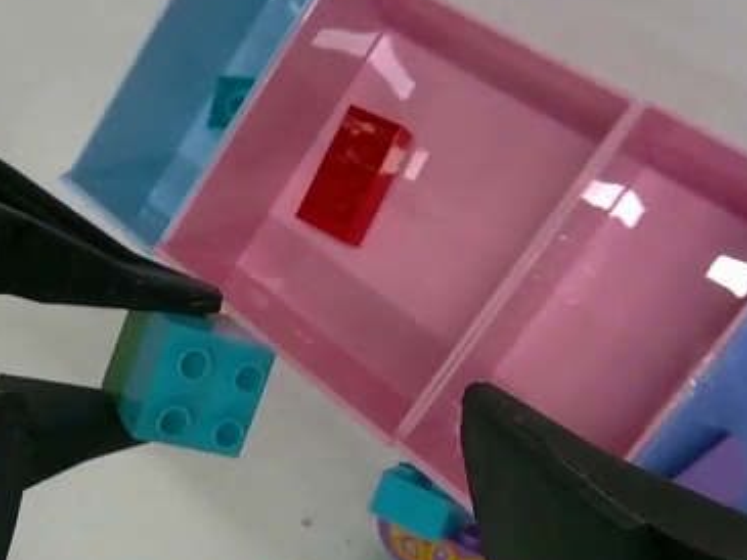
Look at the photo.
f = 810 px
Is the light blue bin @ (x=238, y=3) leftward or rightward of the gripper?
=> Left.
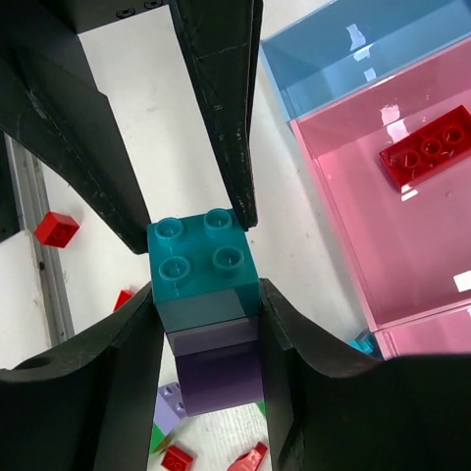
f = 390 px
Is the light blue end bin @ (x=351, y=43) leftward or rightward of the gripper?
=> Right.
